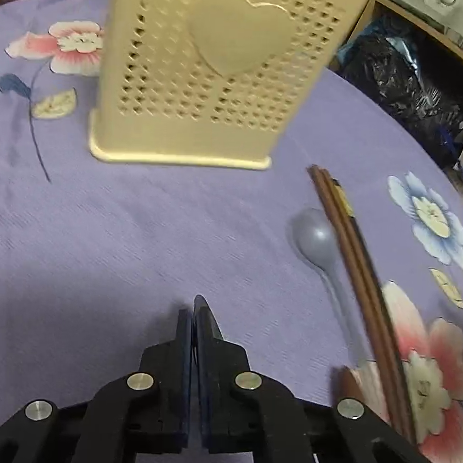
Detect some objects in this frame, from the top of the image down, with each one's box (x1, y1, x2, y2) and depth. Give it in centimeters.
1. brown wooden chopstick: [309, 165, 416, 444]; 17.2 cm
2. silver spoon: [291, 208, 372, 367]; 19.2 cm

